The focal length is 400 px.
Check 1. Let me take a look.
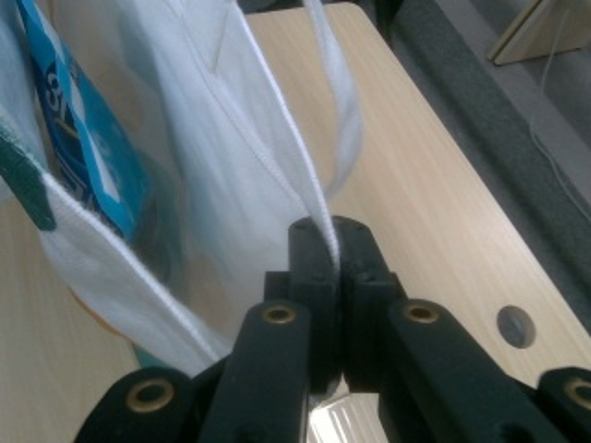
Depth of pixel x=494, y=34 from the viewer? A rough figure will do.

About 6 ft.

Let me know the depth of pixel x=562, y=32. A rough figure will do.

About 6 ft.

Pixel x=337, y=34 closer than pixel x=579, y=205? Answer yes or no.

Yes.

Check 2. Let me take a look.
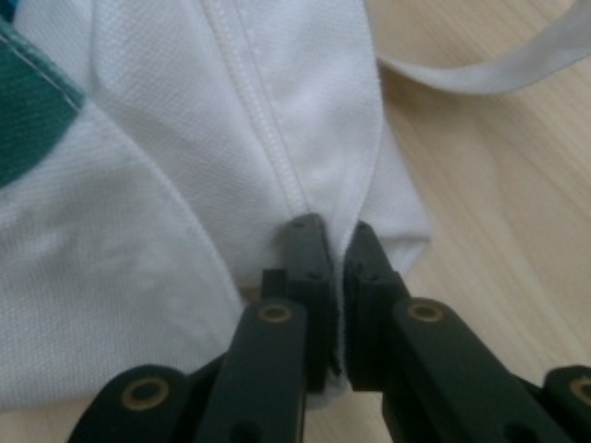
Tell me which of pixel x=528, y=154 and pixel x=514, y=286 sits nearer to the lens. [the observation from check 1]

Pixel x=514, y=286.

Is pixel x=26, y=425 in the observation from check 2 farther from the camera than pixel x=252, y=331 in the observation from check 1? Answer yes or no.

Yes.

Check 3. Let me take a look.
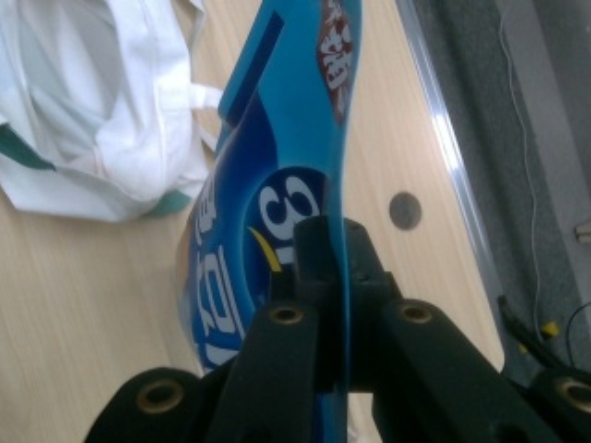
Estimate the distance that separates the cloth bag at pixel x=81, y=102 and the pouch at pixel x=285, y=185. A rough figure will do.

About 1 ft.

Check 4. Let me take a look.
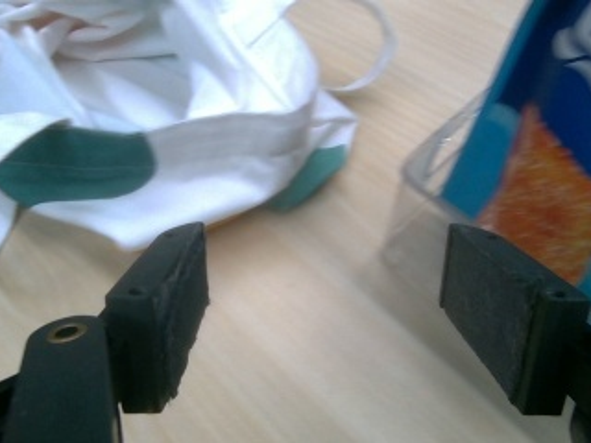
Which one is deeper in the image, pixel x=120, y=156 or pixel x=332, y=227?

Pixel x=332, y=227.

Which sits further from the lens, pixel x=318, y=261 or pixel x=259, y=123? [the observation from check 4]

Pixel x=318, y=261.

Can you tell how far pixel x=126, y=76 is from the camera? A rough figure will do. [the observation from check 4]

About 1 ft.

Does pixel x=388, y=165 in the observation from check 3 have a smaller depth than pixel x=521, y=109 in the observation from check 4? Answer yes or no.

No.

